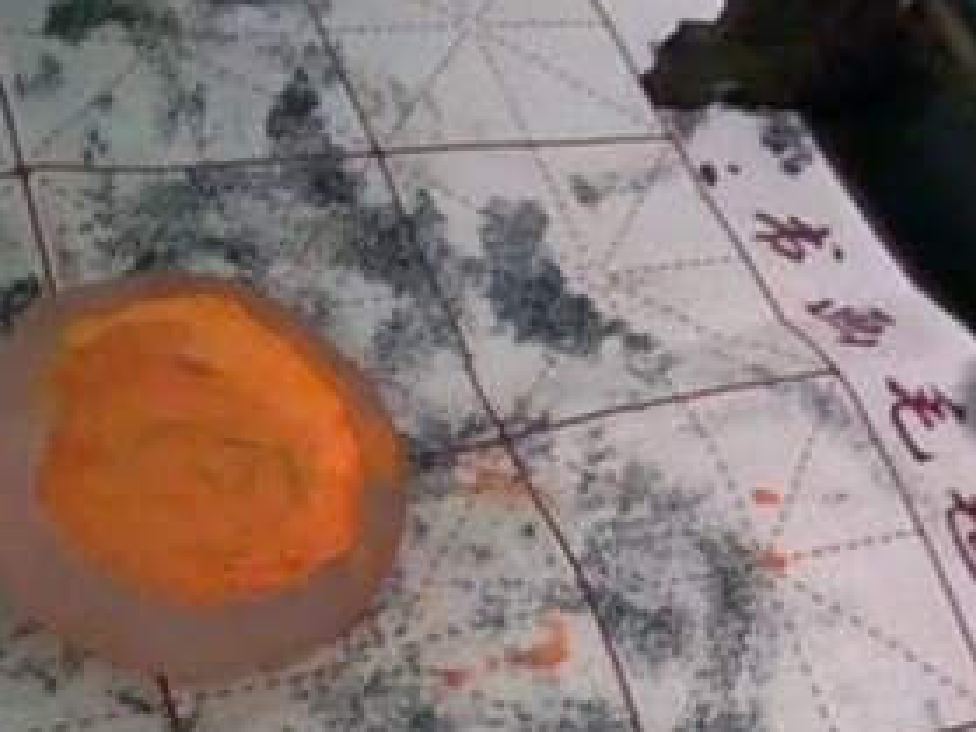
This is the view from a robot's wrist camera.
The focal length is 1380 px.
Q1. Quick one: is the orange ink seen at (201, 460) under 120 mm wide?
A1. Yep.

